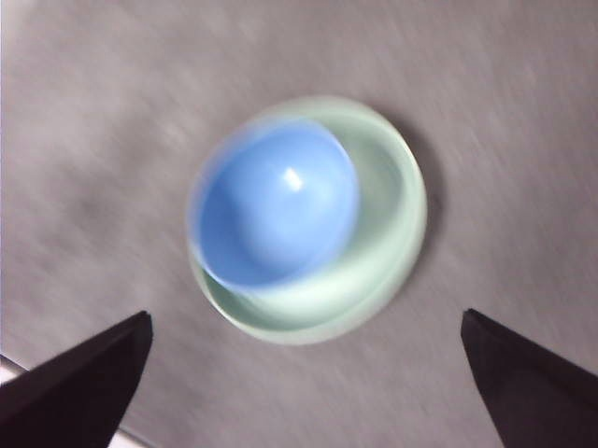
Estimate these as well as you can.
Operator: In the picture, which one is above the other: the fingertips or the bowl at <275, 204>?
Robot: the bowl at <275, 204>
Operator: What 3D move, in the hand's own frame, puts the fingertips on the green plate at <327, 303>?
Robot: 1.6 cm right, 10.7 cm down, 18.1 cm forward
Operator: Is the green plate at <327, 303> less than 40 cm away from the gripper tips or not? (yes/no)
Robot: yes
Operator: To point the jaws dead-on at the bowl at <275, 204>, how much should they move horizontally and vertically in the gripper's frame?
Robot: 2.8 cm left, 4.7 cm down
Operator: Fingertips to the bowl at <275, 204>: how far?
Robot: 25.2 cm
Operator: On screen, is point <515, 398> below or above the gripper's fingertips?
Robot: below
